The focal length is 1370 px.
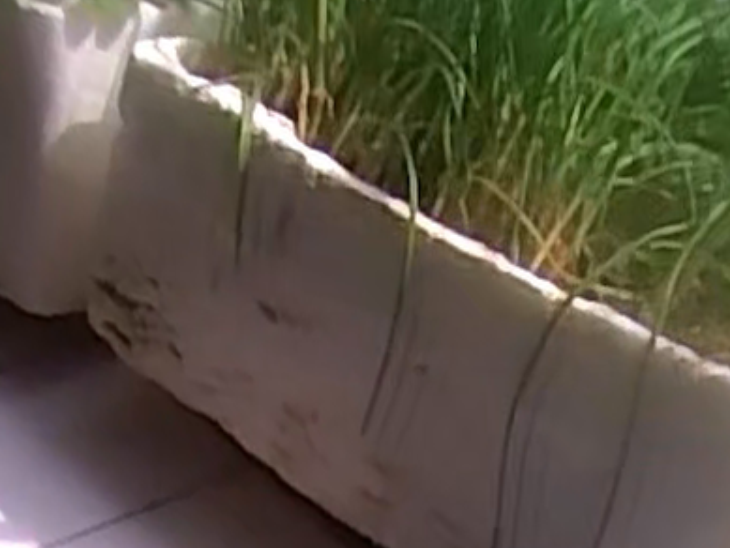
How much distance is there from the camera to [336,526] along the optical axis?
61.4cm

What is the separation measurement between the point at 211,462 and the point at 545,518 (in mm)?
180

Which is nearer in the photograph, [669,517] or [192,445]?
[669,517]

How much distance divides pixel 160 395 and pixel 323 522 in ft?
0.377

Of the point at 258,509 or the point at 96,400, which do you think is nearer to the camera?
the point at 258,509

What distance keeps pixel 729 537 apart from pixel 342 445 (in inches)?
7.68

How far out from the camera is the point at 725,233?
53.2cm

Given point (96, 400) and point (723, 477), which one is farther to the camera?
point (96, 400)

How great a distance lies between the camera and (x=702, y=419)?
48.8cm

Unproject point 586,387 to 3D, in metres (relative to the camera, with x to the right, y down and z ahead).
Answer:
(0.086, 0.044, 0.531)

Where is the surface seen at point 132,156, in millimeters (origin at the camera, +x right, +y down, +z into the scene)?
(-110, -55, 687)

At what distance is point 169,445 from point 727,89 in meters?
0.313

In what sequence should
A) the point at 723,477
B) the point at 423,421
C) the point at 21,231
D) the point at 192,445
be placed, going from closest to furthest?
1. the point at 723,477
2. the point at 423,421
3. the point at 192,445
4. the point at 21,231

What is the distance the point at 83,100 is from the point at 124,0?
0.052m

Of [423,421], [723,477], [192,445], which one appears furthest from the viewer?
[192,445]

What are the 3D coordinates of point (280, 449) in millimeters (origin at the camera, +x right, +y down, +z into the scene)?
(-38, 81, 634)

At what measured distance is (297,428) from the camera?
628mm

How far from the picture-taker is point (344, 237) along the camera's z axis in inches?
23.10

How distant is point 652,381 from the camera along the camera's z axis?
49.6cm

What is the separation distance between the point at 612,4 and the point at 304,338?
0.197 metres

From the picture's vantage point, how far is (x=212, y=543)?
2.099 ft

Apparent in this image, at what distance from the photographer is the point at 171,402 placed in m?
0.679

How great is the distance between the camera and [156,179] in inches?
26.58
